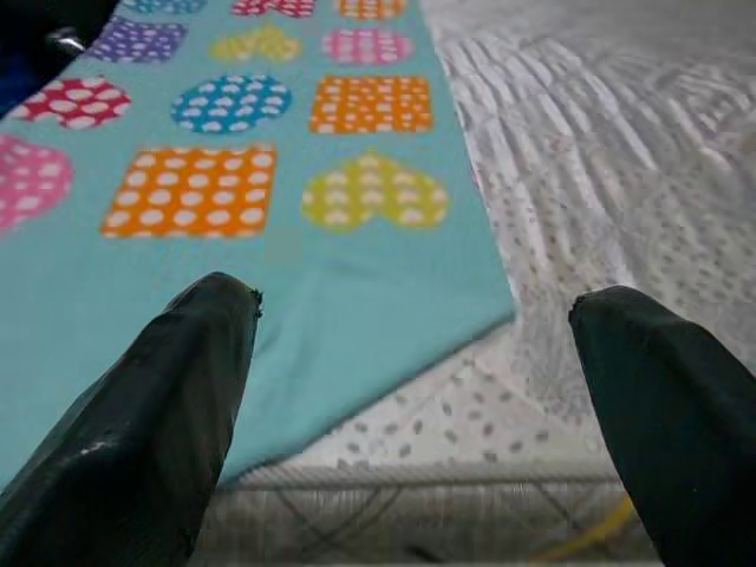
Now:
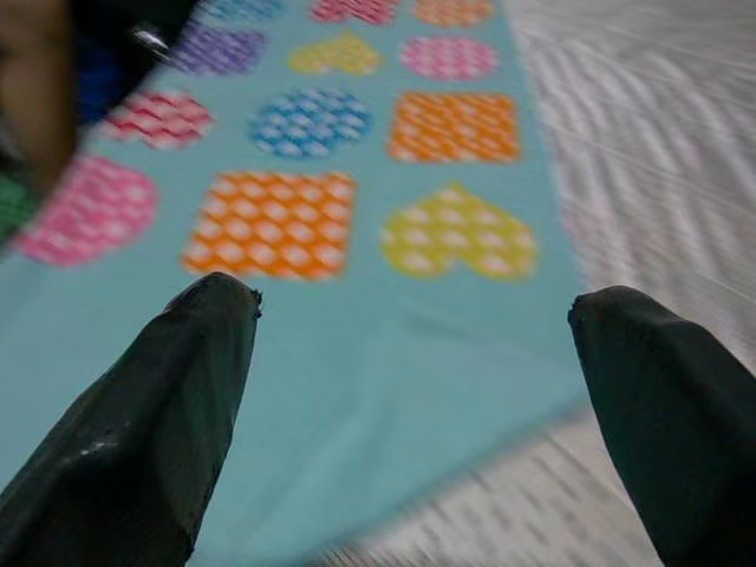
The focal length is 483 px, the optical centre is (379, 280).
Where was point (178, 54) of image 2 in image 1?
[95, 44]
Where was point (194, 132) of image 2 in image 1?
[112, 114]
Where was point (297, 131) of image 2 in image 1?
[218, 110]
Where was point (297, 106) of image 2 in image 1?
[218, 89]
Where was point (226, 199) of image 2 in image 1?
[145, 171]
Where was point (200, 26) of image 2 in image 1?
[117, 18]
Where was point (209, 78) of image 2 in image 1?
[127, 65]
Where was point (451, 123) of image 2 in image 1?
[368, 100]
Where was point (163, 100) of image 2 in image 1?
[79, 86]
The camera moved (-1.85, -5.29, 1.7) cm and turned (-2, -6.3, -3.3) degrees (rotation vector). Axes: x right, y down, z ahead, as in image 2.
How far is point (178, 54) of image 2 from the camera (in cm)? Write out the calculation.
In image 1: (95, 44)
Lens distortion: small
Without the rotation = (95, 44) rotated by (2, 6.3, 3.3) degrees = (172, 22)
Shift in y = 22 - 54 = -32 px
Pixels from centre = 22 - 280 = -258 px
Depth = (focal length * move down - pixels from centre * move ahead) / shift = (483 * (-5.29) - (-258) * 1.7) / (-32) = (-2555.07 - (-438.6)) / (-32) = -2116.47 / (-32) = 66.1 cm
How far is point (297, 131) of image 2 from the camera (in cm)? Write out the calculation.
In image 1: (218, 110)
Lens distortion: small
Without the rotation = (218, 110) rotated by (2, 6.3, 3.3) degrees = (284, 89)
Shift in y = 89 - 131 = -42 px
Pixels from centre = 89 - 280 = -191 px
Depth = (focal length * move down - pixels from centre * move ahead) / shift = (483 * (-5.29) - (-191) * 1.7) / (-42) = (-2555.07 - (-324.7)) / (-42) = -2230.37 / (-42) = 53.1 cm
